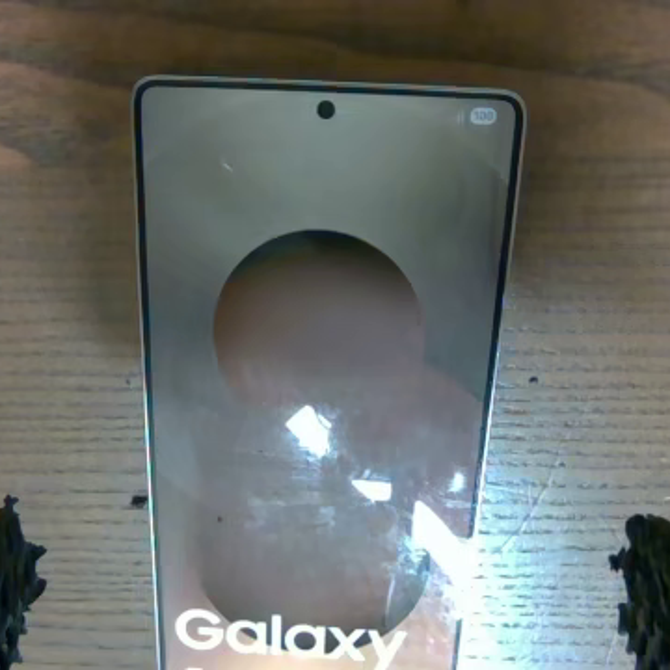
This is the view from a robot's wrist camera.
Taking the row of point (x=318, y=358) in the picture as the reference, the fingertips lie below it.
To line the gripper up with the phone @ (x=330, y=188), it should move 0.00 m to the left and 0.04 m up.
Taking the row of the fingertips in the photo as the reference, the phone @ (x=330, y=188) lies above it.
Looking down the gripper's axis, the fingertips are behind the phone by 0.05 m.
